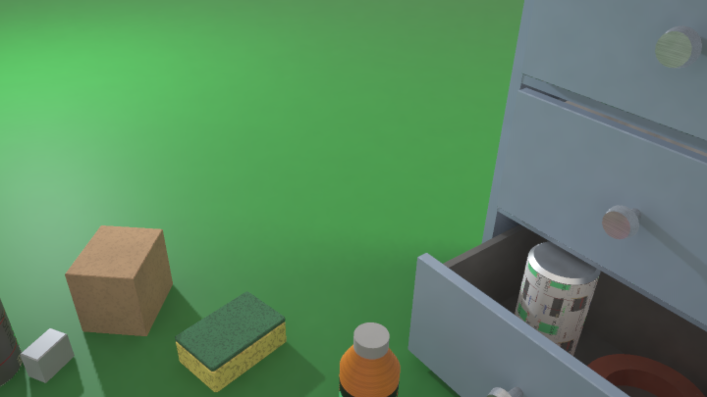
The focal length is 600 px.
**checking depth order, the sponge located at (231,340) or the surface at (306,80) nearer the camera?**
The sponge located at (231,340) sits closer.

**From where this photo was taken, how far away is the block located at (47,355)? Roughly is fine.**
Around 594 millimetres.

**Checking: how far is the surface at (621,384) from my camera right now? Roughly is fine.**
Roughly 601 millimetres from the viewpoint.

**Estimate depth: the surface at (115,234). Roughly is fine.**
The camera is 679 millimetres from the surface at (115,234).

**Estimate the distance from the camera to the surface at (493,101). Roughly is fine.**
1246 millimetres, roughly.

